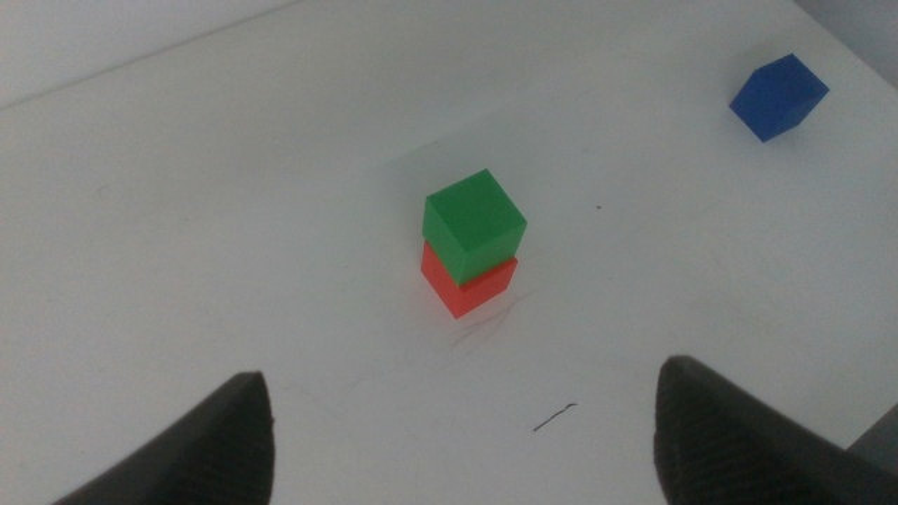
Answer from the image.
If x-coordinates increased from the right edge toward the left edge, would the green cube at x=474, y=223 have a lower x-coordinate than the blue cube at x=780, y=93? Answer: no
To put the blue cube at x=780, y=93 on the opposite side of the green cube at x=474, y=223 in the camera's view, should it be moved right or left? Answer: left
